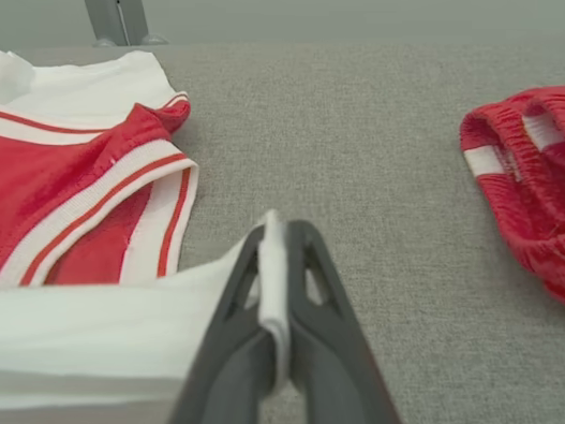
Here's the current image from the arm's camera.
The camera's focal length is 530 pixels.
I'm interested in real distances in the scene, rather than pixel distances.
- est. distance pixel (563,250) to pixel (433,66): 0.21 m.
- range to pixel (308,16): 0.68 m.
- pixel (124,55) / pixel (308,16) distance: 0.35 m.
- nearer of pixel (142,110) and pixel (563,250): Pixel (563,250).
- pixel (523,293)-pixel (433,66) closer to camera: Pixel (523,293).
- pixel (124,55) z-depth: 0.39 m.
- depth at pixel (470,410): 0.17 m.
